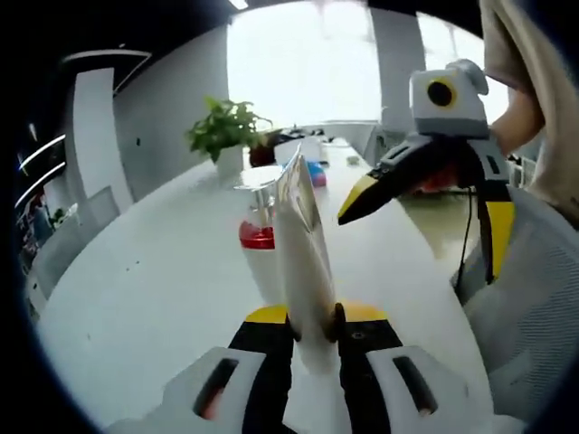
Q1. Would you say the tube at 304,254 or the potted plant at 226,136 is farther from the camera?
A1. The potted plant, I'd say.

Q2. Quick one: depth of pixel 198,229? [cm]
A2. That's 40.0 cm.

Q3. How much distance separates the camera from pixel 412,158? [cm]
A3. Approximately 15.1 cm.

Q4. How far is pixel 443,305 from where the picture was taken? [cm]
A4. I'd estimate 18.3 cm.

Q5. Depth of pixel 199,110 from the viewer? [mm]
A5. Looks like 1757 mm.

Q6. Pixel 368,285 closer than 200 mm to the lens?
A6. No.

